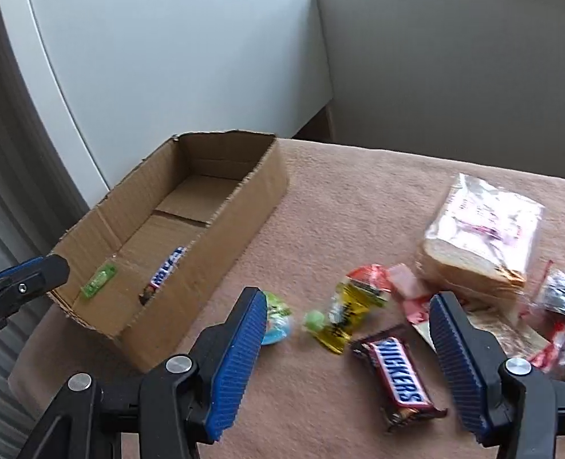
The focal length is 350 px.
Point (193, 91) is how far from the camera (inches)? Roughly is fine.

The camera is 20 in from point (193, 91).

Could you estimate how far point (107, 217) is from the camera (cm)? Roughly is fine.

Depth: 37 cm.

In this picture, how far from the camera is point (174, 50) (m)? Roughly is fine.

Somewhere near 0.45 m.

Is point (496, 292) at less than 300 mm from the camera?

Yes

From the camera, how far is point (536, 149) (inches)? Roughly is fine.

I'd say 25 in.

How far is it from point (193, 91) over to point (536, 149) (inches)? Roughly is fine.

It comes to 29 in.

